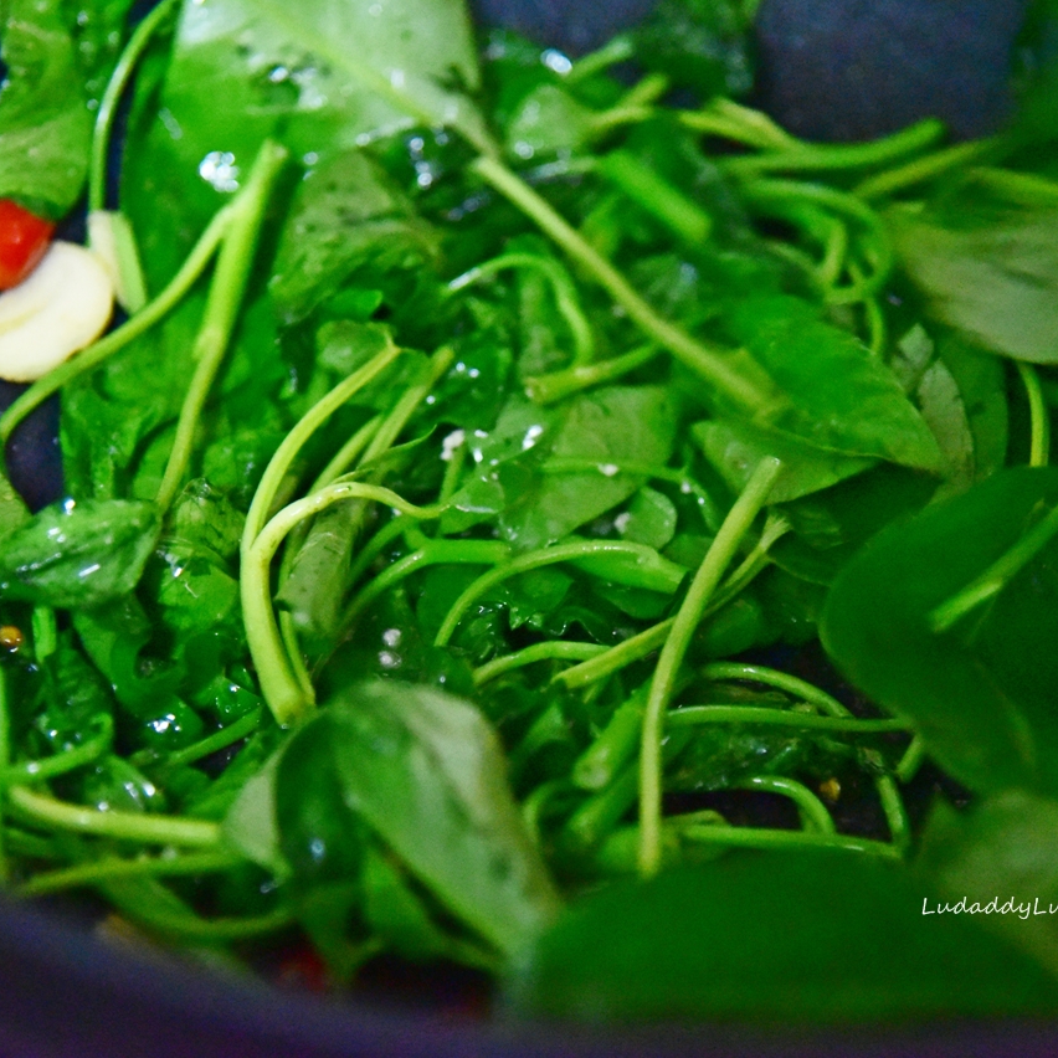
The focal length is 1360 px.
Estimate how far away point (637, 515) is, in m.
0.195
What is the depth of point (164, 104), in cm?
21.6
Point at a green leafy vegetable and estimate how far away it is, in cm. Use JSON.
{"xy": [1005, 651], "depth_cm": 17.4}
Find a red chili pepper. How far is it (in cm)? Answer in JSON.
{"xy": [0, 245], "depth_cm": 20.0}
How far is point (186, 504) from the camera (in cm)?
18.6
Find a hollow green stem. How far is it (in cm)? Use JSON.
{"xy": [679, 655], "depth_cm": 17.4}
